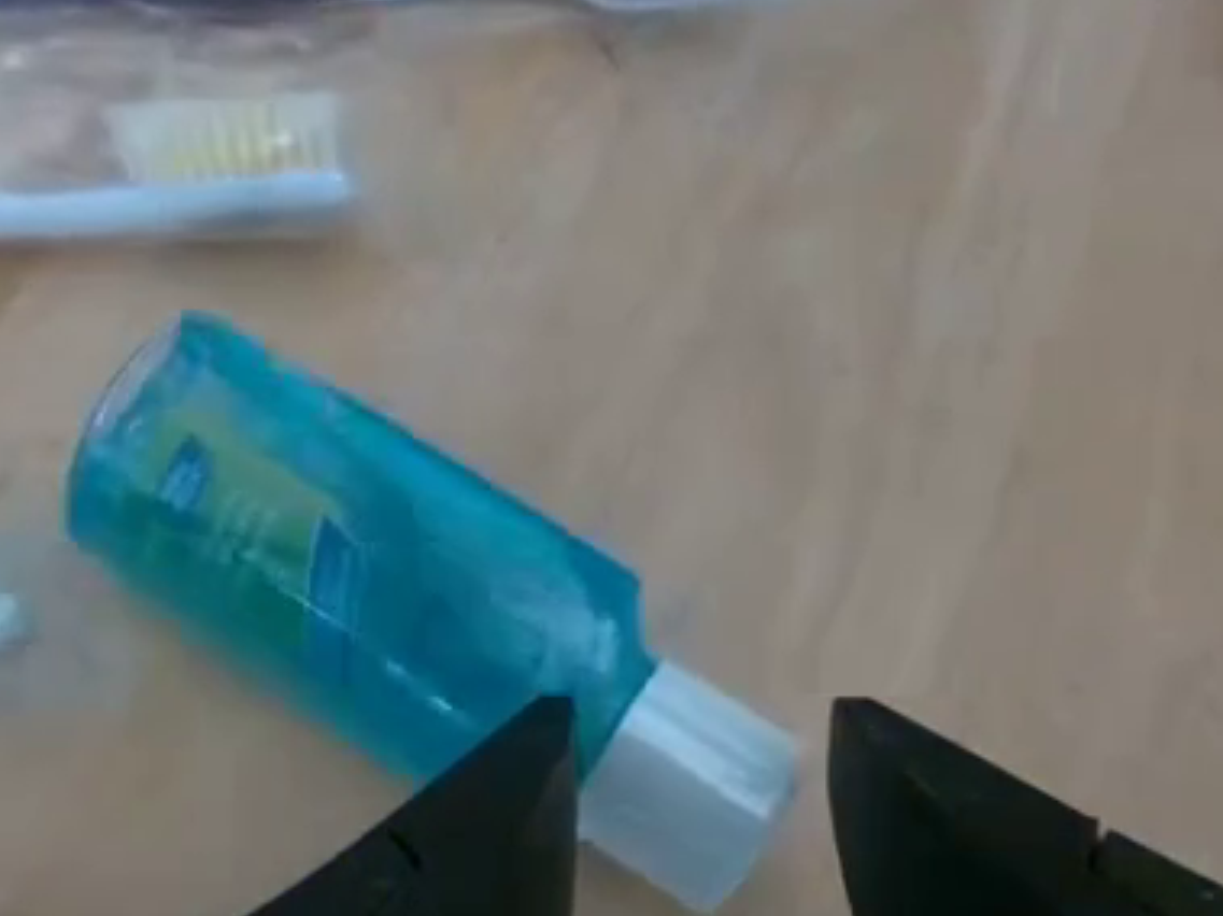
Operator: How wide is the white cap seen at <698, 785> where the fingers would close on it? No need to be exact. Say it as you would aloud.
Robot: Two centimetres
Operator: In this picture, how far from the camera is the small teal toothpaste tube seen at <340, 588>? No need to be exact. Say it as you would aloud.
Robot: Twelve centimetres
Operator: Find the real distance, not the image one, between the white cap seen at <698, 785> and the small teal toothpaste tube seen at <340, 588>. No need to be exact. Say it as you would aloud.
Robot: Five centimetres
